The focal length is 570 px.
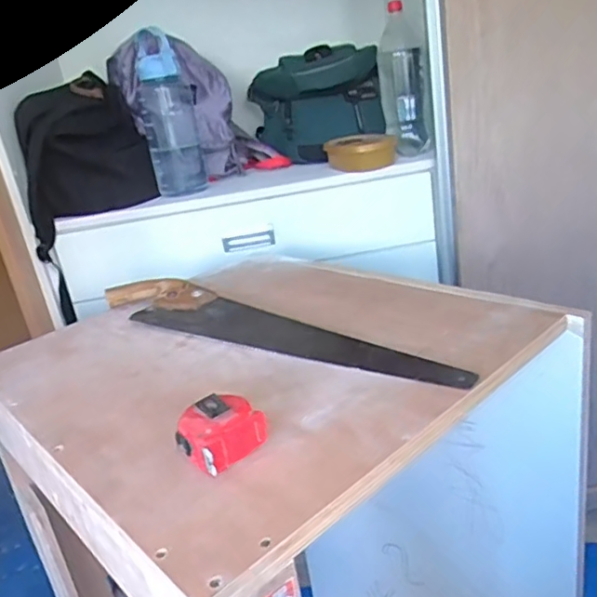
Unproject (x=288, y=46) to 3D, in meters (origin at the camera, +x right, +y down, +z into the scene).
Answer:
(-0.026, -0.658, 1.503)

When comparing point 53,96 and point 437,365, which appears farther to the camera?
point 53,96

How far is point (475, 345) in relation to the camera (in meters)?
0.593

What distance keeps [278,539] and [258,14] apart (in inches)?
55.04

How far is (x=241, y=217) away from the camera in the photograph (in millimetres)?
1172

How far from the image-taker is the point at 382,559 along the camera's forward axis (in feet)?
3.449

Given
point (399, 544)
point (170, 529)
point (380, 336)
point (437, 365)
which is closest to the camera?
point (170, 529)

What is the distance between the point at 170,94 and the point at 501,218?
0.717 metres

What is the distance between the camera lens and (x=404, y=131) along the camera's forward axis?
47.72 inches

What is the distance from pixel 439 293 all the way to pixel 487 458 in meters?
0.245

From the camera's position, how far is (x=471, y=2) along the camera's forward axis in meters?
0.973

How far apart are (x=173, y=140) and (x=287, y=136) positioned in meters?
0.282

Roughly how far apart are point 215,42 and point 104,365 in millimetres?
1126

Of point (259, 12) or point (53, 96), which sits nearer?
point (53, 96)

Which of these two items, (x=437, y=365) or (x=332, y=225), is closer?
(x=437, y=365)

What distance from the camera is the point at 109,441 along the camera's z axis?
1.709ft

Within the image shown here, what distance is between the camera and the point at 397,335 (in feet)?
2.116

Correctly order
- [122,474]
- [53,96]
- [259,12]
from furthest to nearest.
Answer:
[259,12] → [53,96] → [122,474]

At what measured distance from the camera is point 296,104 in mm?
1281

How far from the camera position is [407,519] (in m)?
0.959

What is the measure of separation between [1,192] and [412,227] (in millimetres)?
804

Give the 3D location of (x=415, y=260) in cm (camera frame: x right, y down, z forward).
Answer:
(25.0, -8.1, 123.1)

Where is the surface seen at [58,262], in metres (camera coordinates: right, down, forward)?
(-0.479, -0.071, 1.144)
